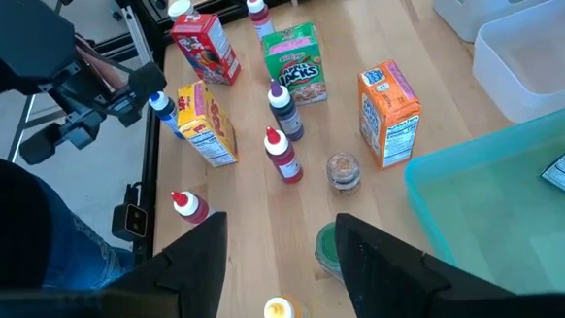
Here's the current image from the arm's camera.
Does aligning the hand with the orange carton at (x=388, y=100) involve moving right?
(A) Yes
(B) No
(A)

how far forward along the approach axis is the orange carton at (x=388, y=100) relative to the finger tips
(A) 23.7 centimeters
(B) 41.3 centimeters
(A)

